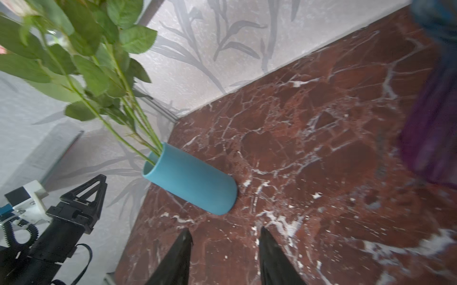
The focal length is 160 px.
The separation between the fingertips and the blue vase @ (186, 176) measures 22.8cm.
